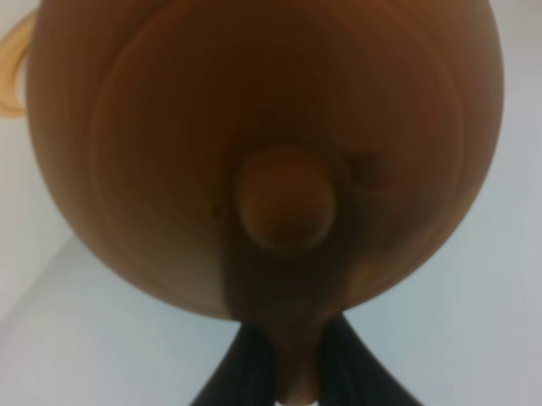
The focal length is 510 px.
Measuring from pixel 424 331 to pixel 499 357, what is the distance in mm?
46

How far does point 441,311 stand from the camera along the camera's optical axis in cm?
31.3

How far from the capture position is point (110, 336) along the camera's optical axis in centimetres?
43.3

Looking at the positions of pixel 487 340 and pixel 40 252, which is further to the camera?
pixel 40 252

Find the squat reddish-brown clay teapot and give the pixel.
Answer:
(262, 153)

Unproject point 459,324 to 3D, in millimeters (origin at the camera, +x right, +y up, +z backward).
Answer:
(116, -72, -313)

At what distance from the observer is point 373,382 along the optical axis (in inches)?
3.32

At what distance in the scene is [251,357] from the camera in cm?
9.4

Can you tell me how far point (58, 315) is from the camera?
1.518 feet

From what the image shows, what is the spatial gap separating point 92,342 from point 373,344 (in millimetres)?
247

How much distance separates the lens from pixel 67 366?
18.21 inches

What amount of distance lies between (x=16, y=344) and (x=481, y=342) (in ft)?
1.361

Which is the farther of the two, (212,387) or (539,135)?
(539,135)

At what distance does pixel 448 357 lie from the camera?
0.324 m

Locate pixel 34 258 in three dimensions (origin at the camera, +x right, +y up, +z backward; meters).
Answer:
(-0.212, -0.047, -0.464)

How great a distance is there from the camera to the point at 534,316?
0.979ft

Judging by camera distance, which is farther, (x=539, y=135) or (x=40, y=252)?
(x=40, y=252)

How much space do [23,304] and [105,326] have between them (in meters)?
0.100
